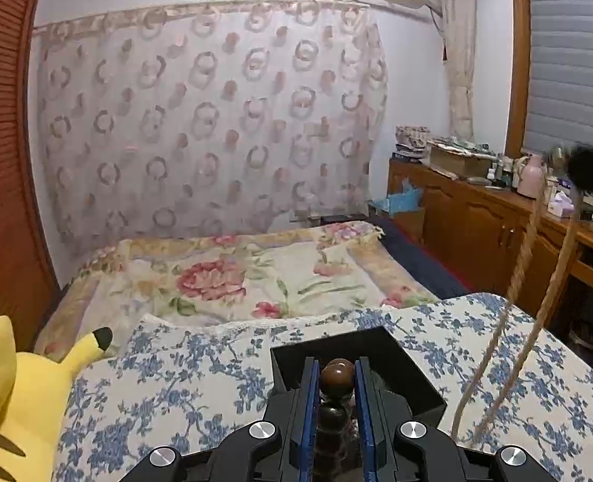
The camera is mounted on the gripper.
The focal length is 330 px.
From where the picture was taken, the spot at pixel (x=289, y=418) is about 8 centimeters away.
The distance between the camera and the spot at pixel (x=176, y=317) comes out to 92 centimeters.
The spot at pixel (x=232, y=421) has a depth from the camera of 29 centimeters.
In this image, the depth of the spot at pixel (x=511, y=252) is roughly 134 centimeters.
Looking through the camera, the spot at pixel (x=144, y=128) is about 177 centimeters away.
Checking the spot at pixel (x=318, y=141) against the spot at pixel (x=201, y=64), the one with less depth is the spot at pixel (x=201, y=64).
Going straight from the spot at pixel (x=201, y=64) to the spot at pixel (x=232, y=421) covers 200 centimeters.
